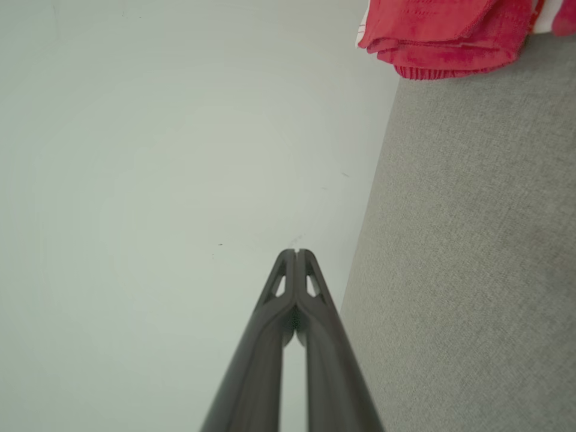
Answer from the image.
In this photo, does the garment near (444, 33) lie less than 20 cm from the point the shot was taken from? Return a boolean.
true
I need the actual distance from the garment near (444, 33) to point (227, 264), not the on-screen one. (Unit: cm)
Somewhere around 60.8 cm.
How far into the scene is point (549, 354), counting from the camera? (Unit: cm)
Depth: 12.0 cm.
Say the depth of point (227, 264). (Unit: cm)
It's 67.5 cm away.
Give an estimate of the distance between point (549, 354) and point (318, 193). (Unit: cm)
49.6 cm
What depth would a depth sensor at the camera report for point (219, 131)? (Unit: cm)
Somewhere near 55.7 cm.
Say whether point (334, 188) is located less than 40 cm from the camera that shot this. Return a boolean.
false
